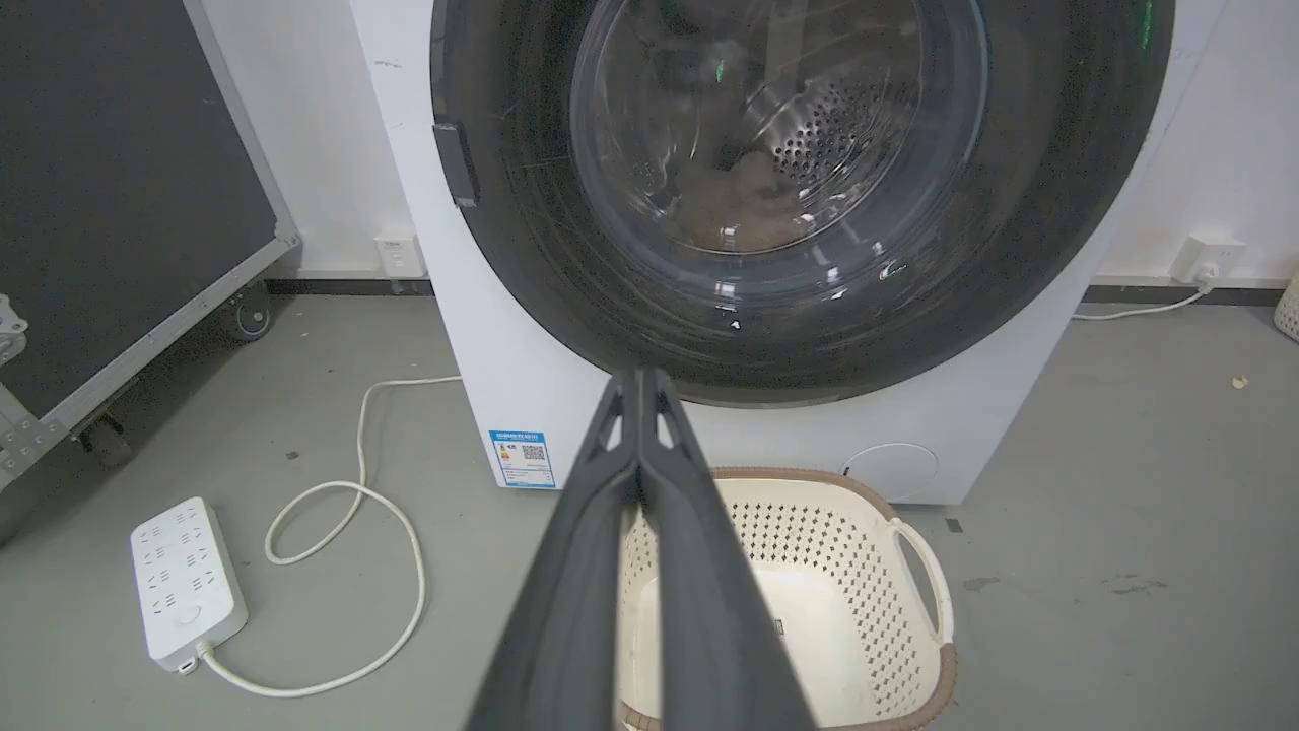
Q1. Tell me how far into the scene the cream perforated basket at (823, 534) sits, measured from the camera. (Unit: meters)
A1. 0.564

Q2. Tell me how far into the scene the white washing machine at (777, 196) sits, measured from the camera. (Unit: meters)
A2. 0.433

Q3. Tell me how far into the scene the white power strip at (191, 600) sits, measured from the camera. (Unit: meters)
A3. 0.564

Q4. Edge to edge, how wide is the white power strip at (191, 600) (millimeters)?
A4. 109

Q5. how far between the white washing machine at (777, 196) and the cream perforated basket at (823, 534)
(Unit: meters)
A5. 0.379

